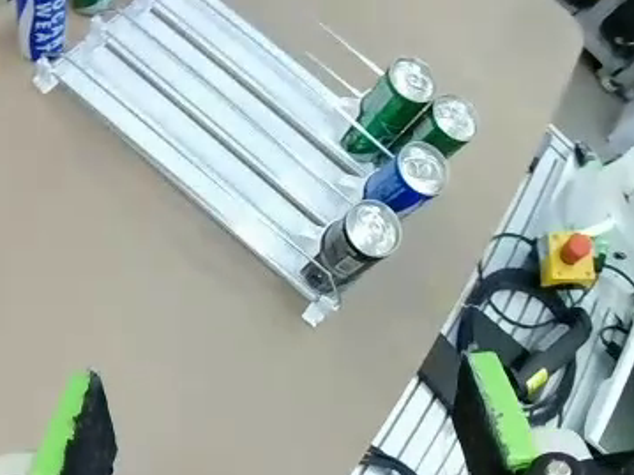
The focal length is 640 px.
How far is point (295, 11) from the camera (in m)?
0.761
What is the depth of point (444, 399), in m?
0.773
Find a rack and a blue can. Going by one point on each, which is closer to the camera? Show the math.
Rack: at (237, 122), depth ~ 67.3 cm
Blue can: at (408, 179), depth ~ 53.9 cm
Compare the depths: 53.9 < 67.3
Closer: blue can
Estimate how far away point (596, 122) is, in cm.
216.8
